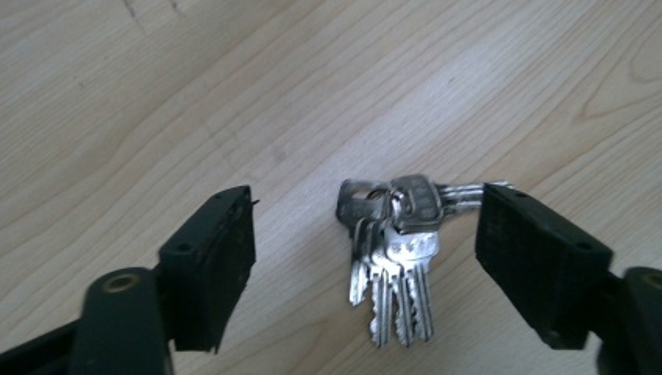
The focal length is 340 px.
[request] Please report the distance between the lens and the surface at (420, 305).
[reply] 13.8 cm or so.
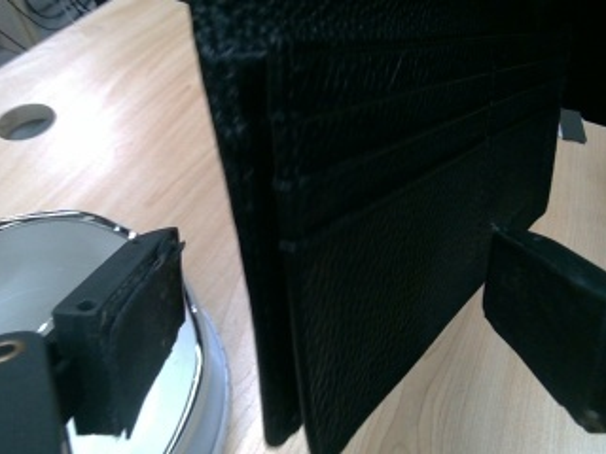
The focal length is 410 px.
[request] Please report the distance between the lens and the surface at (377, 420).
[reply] 23.0 cm or so.
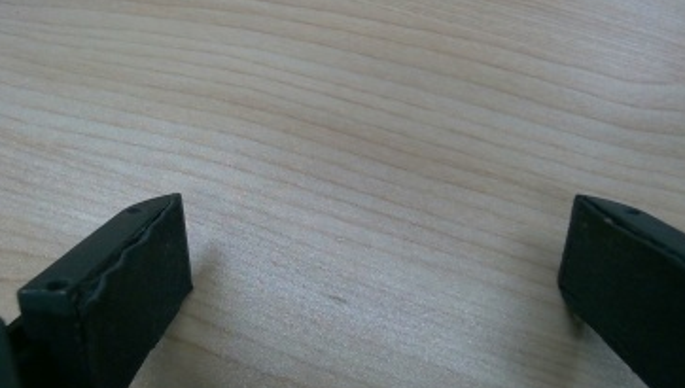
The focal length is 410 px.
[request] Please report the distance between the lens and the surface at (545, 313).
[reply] 9.5 cm or so.
